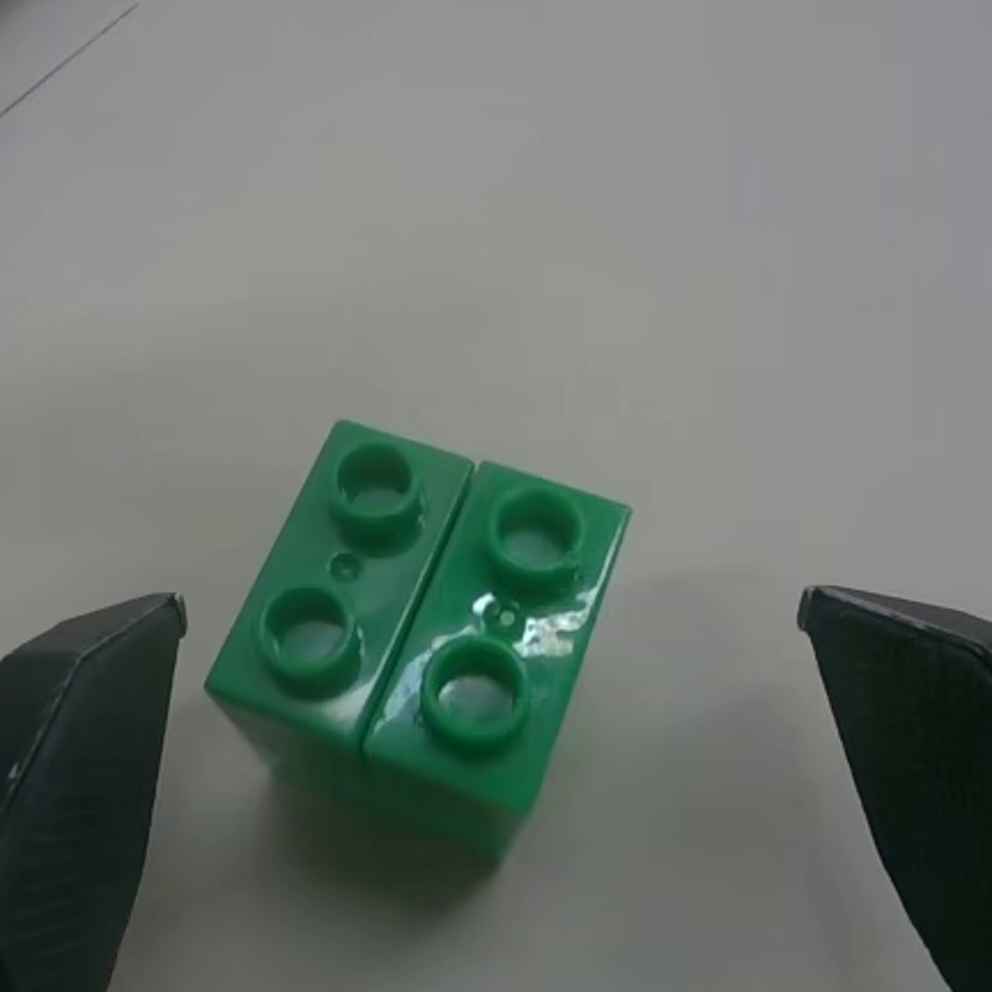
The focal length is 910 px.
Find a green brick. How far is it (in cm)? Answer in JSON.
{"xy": [458, 745], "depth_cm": 8.1}
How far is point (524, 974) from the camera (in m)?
0.09
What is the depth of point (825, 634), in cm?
9.1
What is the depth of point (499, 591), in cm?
8.9
